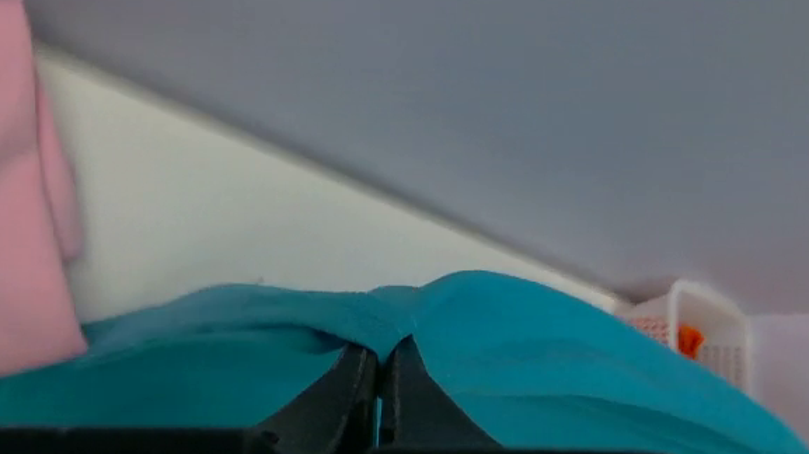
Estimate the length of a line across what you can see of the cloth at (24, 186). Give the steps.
Real size ≈ 20.3 cm
Opposite edges: (24, 13), (24, 367)
Size in pixels = 367 − 13 = 354 px
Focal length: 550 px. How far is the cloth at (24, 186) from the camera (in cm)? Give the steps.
Distance from the camera = focal length × real size / size in pixels = 550 × 20.3 / 354 = 31.5 cm
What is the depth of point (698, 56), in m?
0.289
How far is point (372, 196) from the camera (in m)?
0.543
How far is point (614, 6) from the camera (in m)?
0.265
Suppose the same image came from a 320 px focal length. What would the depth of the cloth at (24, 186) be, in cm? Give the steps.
Distance from the camera = focal length × real size / size in pixels = 320 × 20.3 / 354 = 18.4 cm
